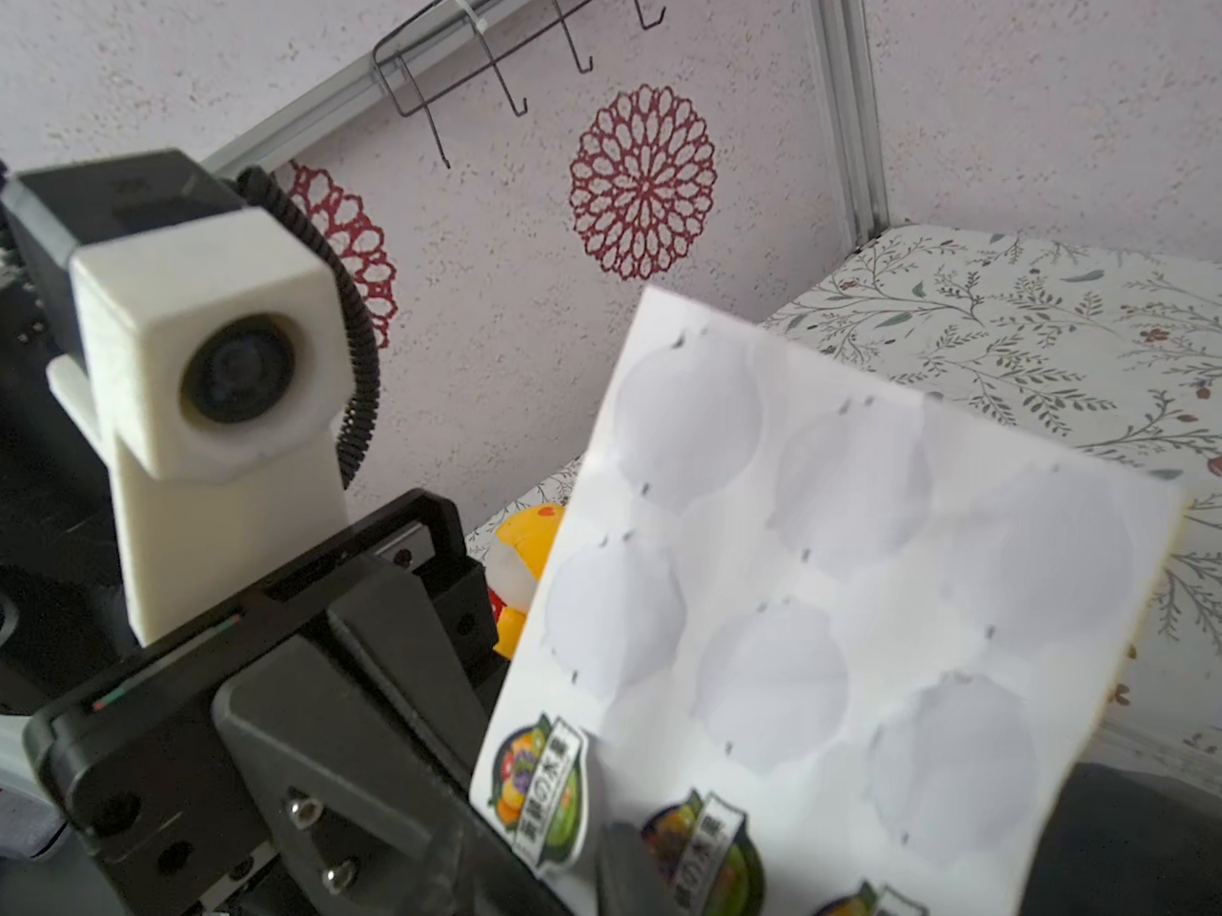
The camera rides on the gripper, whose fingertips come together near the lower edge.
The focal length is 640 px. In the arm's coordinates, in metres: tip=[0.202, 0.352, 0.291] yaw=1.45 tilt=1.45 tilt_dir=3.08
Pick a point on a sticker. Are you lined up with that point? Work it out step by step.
Sticker: pixel (704, 853)
Where the gripper would land if lowered straight down: (546, 872)
Offset right in the picture ≈ 0.025 m
Offset up in the picture ≈ -0.003 m
Picture right, in the arm's axes = (cos(yaw), sin(yaw)) = (cos(1.45), sin(1.45)) = (0.121, 0.993)
Picture up, in the arm's axes = (-sin(yaw), cos(yaw)) = (-0.993, 0.121)
Move = offset right × picture right + offset up × picture up = 0.025 × (0.121, 0.993) + (-0.003) × (-0.993, 0.121) = (0.006, 0.024) m
Goal = tip + move = (0.202, 0.352) + (0.006, 0.024) = (0.208, 0.376) m
Distance to move = √(0.006² + 0.024²) = 0.025 m
Lined up (within 0.02 m)? 0.025 ≥ 0.02, so no
